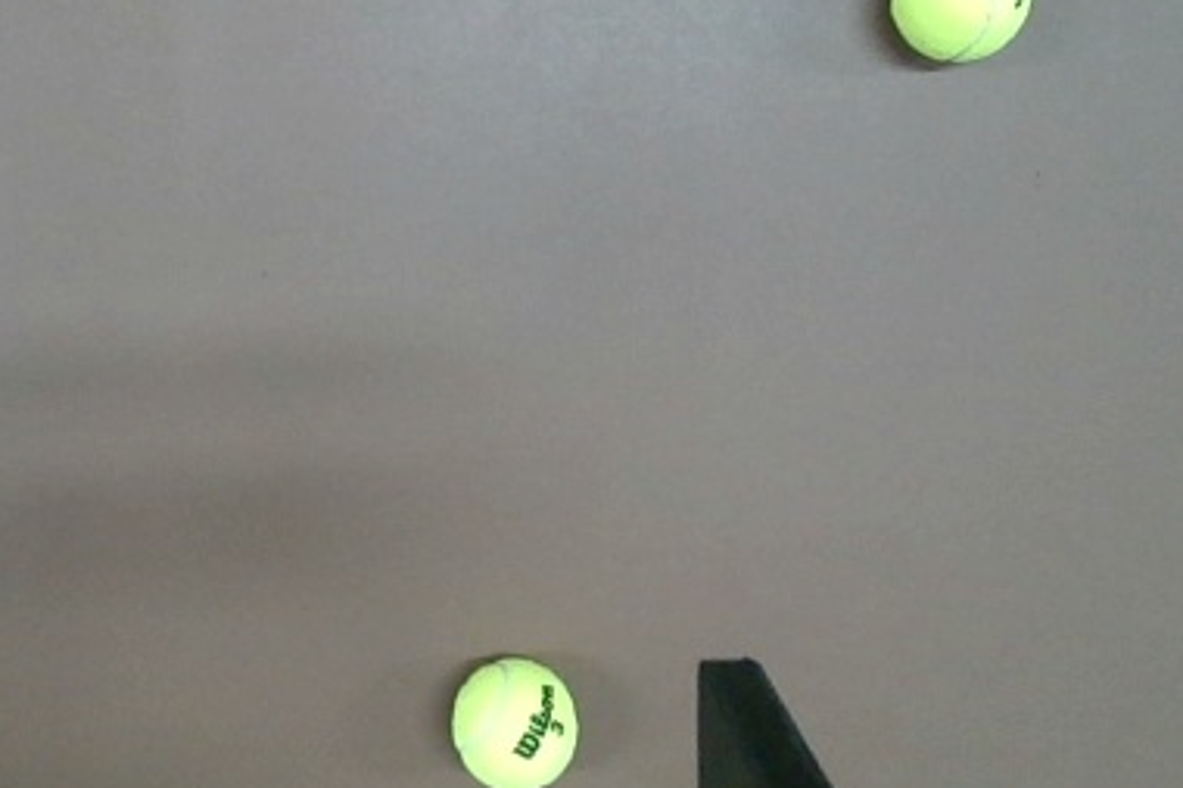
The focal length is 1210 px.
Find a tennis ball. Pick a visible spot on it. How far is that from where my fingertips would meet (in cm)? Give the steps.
Where the fingertips would meet: at (344, 680), depth ≈ 16.4 cm
Tennis ball: at (512, 711), depth ≈ 63.5 cm
Ahead = object depth - fingertip depth = 63.5 - 16.4 = 47.1 cm
Right of the fingertips ≈ 5.7 cm
Down from the fingertips ≈ 18.9 cm
Straight-line distance = √(ahead² + right² + down²) = √(47.1² + 5.7² + 18.9²) = 51.1 cm
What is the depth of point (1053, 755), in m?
0.691
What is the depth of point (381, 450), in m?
0.680
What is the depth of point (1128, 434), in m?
0.673
